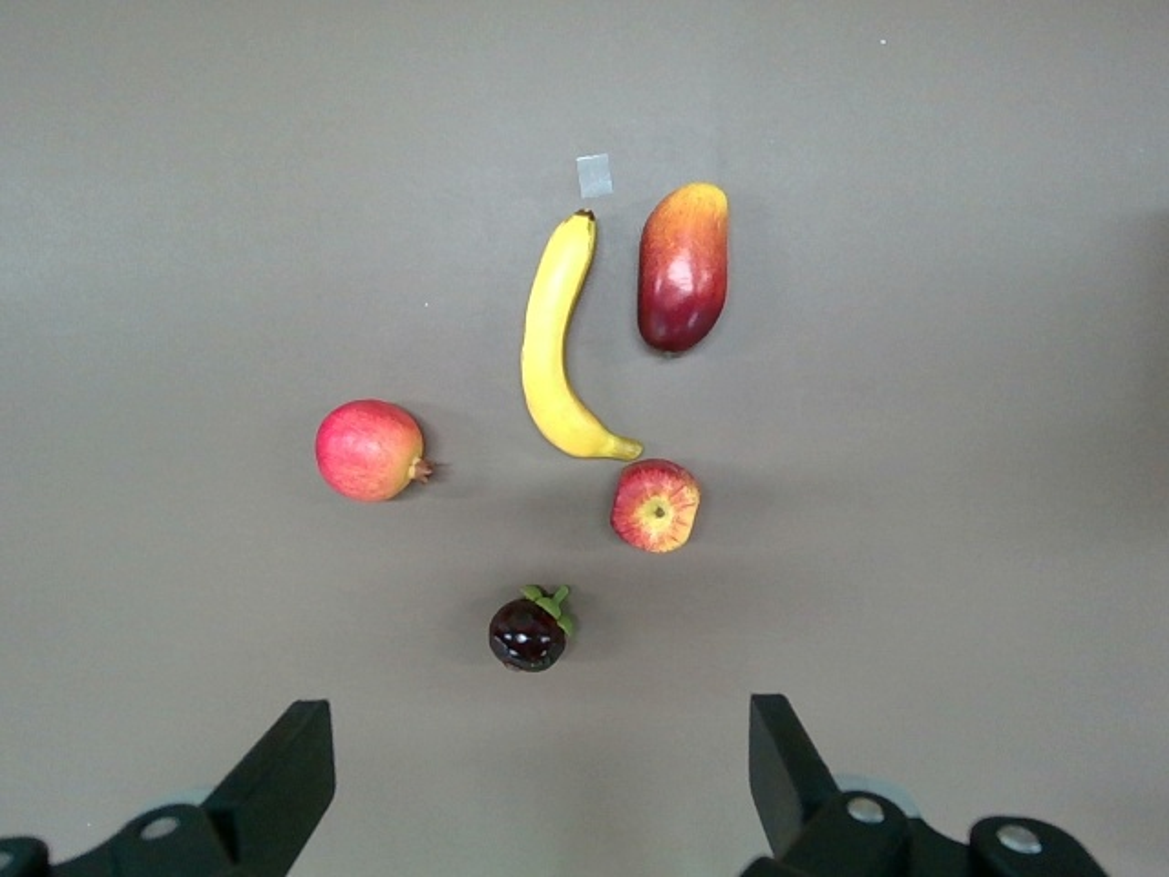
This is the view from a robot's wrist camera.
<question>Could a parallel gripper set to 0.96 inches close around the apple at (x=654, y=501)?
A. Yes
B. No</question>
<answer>B.</answer>
